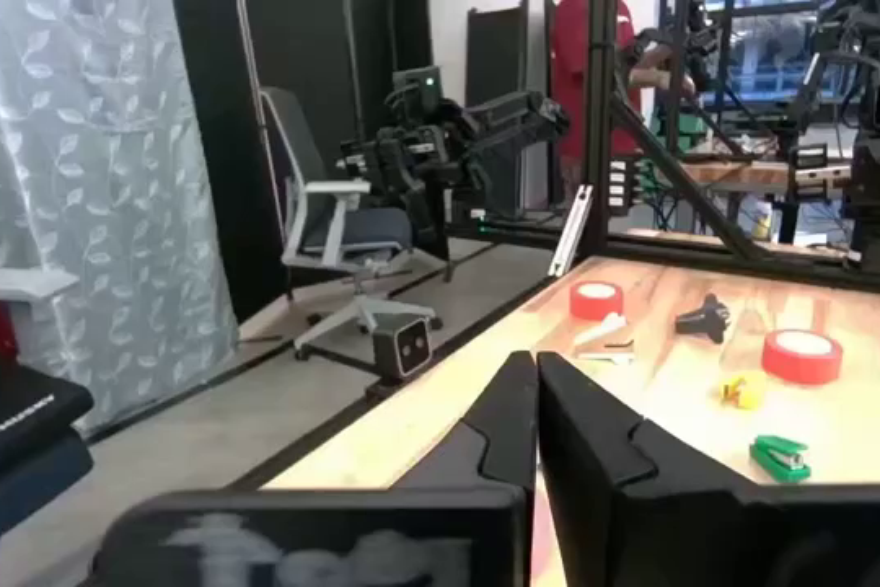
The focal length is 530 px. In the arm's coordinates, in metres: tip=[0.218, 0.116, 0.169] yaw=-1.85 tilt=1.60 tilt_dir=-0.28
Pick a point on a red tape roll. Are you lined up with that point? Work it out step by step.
Red tape roll: at (802, 356)
Spot straight below the gripper: below the image
Offset right in the image ≈ 0.242 m
Offset up in the image ≈ 0.311 m
Image right, in the arm's axes = (cos(yaw), sin(yaw)) = (cos(-1.85), sin(-1.85)) = (-0.276, -0.961)
Image up, in the arm's axes = (-sin(yaw), cos(yaw)) = (0.961, -0.276)
Move = offset right × image right + offset up × image up = 0.242 × (-0.276, -0.961) + 0.311 × (0.961, -0.276) = (0.232, -0.318) m
New position = tip + move = (0.218, 0.116) + (0.232, -0.318) = (0.450, -0.202) m
Distance to move = √(0.232² + (-0.318)²) = 0.394 m
Lined up (within 0.02 m)? 0.394 ≥ 0.02, so no
